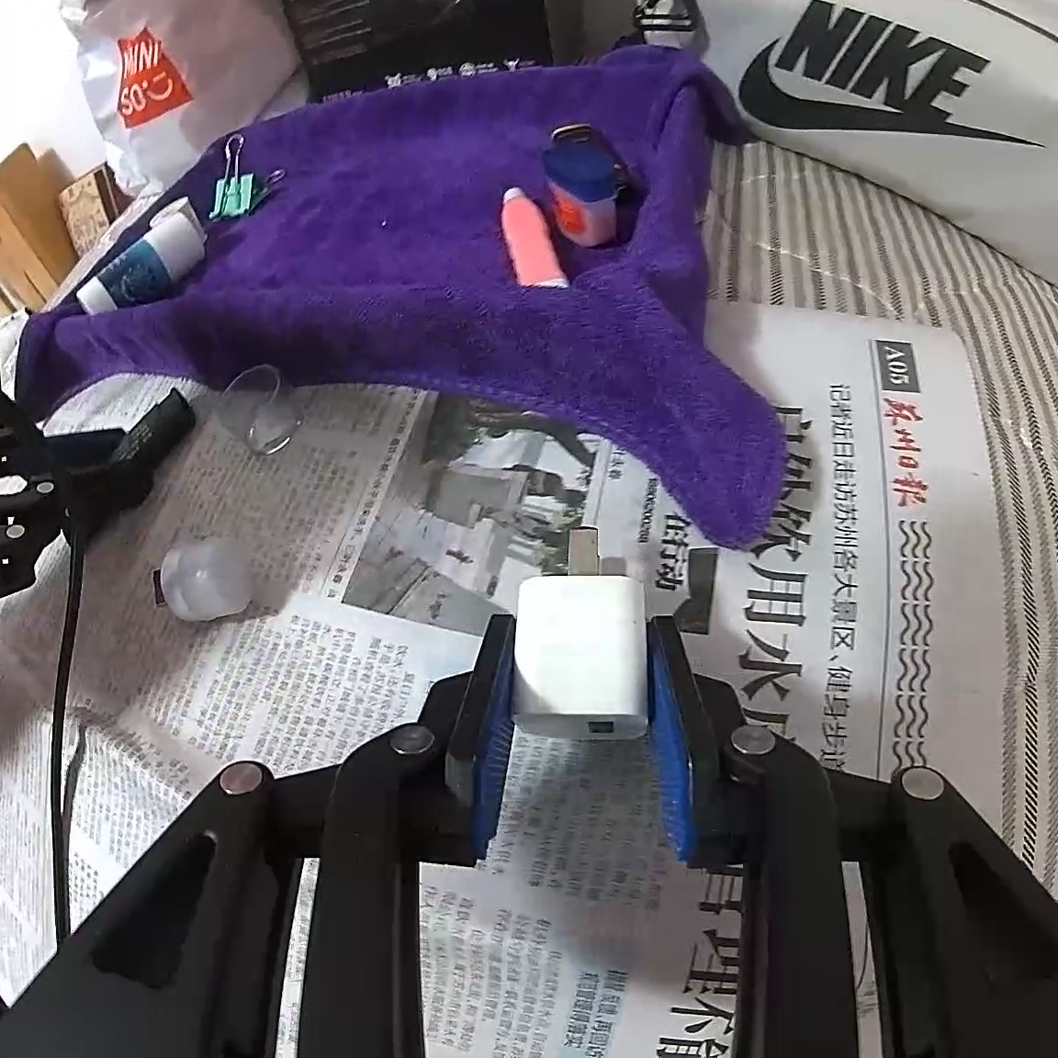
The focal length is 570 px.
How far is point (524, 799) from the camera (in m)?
0.11
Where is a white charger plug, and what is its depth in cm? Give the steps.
Position in the image: (582, 624)
Opposite edges: (515, 634), (646, 634)
Size in pixels = 646 - 515 = 131 px
Real size ≈ 2.5 cm
Distance = focal length × real size / size in pixels = 570 × 2.5 / 131 = 10.9 cm
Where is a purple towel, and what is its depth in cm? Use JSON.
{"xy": [374, 268], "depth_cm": 21.1}
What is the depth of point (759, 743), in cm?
7.6
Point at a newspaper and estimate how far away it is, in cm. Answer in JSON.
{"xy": [858, 628], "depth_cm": 12.0}
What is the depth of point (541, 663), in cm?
10.2
